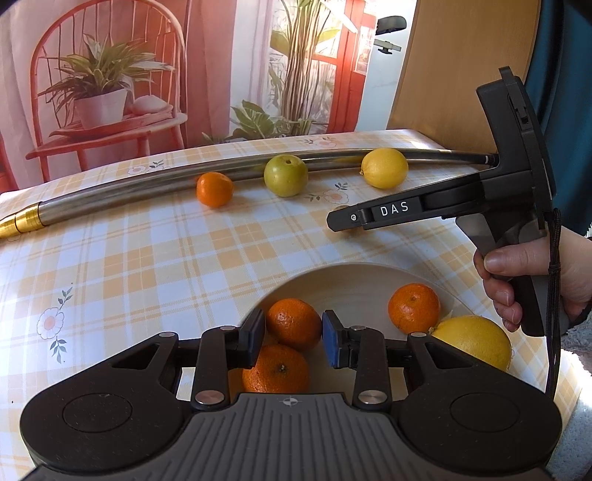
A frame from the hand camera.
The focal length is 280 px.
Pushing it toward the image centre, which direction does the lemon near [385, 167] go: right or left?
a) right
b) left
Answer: b
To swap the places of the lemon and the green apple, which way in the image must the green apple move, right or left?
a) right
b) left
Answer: a
